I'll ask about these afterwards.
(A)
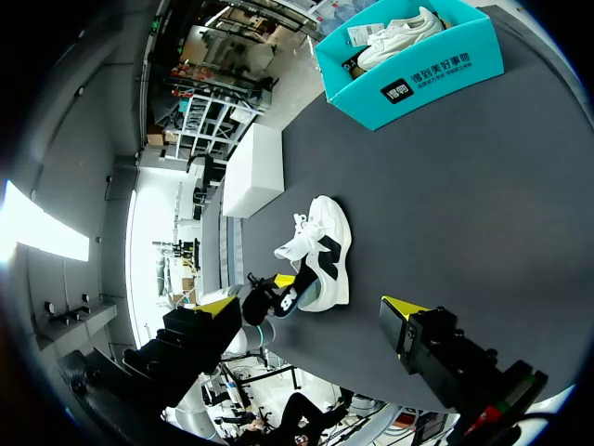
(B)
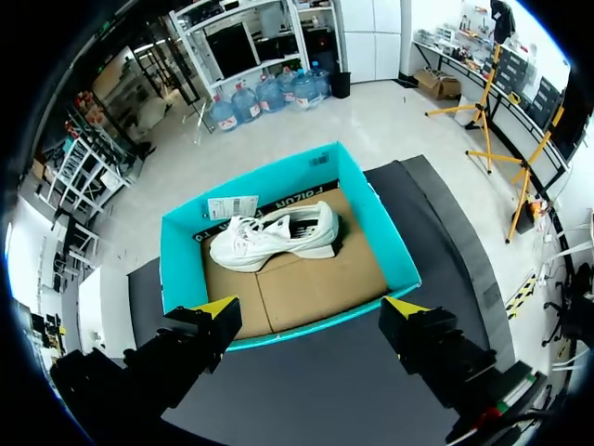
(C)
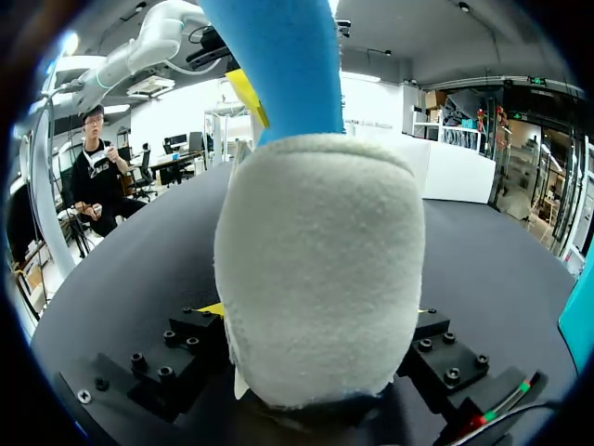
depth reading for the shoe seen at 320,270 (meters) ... 0.047
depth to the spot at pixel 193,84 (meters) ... 3.236
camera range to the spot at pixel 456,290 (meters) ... 0.152
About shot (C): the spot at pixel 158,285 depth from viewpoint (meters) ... 0.149
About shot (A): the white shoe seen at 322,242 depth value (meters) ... 0.452
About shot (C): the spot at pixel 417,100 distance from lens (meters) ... 3.657
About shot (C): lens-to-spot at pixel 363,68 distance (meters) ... 3.358
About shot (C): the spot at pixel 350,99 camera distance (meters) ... 3.741
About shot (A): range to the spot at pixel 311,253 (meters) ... 0.430
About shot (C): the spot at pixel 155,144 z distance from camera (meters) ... 3.521
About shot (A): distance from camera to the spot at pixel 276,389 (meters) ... 2.226
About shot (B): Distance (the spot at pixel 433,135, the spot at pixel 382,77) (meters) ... 1.289
